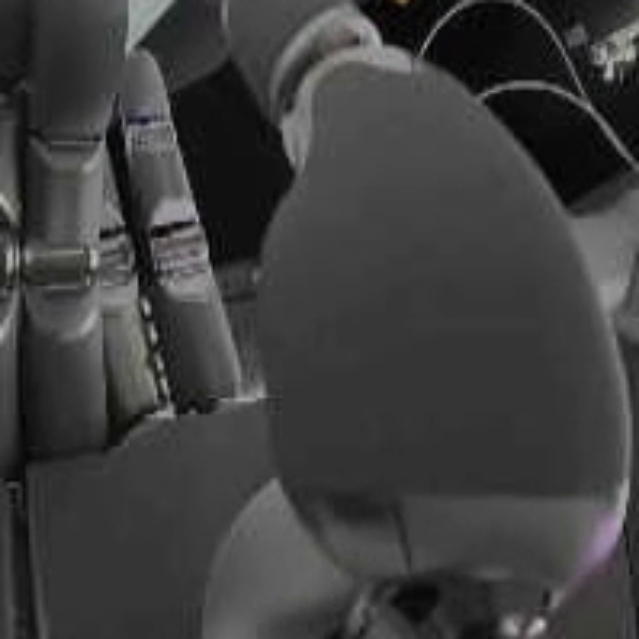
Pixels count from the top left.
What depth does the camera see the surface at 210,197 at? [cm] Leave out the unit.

113.5

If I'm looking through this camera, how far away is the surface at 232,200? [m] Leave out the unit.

1.229

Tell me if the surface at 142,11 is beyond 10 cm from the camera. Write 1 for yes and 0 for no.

1

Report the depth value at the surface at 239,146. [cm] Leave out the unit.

130.9

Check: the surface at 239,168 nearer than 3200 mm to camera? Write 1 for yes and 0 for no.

1

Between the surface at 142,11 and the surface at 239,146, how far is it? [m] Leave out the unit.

1.157

